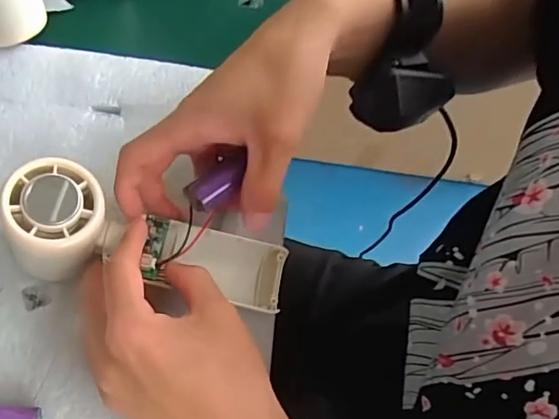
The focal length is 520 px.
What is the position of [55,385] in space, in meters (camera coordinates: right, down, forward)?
(-0.125, 0.098, 0.263)

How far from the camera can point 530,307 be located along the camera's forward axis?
295mm

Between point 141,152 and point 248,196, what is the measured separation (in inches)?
2.50

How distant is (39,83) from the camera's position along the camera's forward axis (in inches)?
14.23

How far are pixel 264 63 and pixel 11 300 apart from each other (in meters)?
0.197

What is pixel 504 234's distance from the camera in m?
0.303

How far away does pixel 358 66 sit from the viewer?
344mm

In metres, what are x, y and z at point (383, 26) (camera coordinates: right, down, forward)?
(0.055, -0.102, 0.330)

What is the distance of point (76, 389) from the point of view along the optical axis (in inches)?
10.41

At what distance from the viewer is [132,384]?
225mm

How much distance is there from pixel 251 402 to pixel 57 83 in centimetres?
26.9

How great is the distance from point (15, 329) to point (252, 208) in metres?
0.155

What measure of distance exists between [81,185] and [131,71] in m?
0.136

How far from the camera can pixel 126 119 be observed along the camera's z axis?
36.2 centimetres

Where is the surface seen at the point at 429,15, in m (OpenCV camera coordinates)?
(0.082, -0.111, 0.346)

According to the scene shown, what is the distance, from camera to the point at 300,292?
53.9 centimetres

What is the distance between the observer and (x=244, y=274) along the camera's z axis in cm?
31.8

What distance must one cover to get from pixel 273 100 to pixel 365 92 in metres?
0.081
